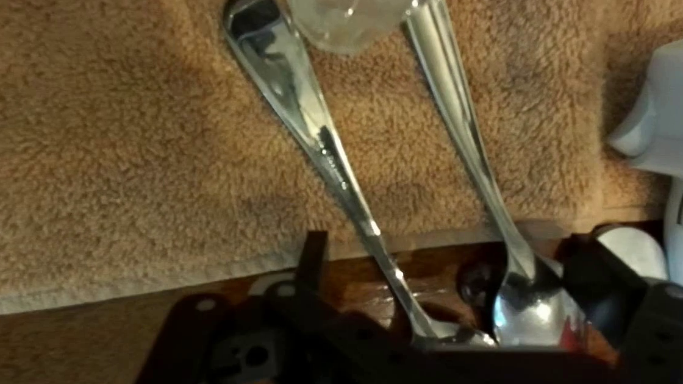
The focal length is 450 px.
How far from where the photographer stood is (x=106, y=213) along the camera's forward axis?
148mm

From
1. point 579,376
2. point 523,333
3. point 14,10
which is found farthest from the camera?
point 523,333

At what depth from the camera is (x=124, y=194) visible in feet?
0.489

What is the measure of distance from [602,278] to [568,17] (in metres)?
0.093

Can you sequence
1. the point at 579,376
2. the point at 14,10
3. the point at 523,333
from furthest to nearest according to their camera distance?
the point at 523,333 > the point at 14,10 > the point at 579,376

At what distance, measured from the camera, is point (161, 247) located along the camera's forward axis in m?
0.150

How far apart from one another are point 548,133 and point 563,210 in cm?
3.0

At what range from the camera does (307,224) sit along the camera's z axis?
0.159 m

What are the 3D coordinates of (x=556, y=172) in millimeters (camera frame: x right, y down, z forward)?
(80, -7, 164)

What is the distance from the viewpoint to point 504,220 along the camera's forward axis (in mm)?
169

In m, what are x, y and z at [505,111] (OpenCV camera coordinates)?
(0.064, -0.031, 0.171)

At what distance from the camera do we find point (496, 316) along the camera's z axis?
6.64 inches

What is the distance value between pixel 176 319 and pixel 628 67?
0.191 meters

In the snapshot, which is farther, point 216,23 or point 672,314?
point 216,23

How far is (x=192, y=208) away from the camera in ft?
0.496

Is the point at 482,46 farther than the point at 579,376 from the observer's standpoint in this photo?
Yes

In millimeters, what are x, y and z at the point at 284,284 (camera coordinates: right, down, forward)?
(-15, 24, 116)

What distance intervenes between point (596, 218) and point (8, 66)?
8.15 inches

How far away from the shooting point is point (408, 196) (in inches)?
6.52

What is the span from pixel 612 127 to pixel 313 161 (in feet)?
0.402

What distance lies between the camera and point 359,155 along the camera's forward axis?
6.43 inches

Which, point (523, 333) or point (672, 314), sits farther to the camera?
point (523, 333)
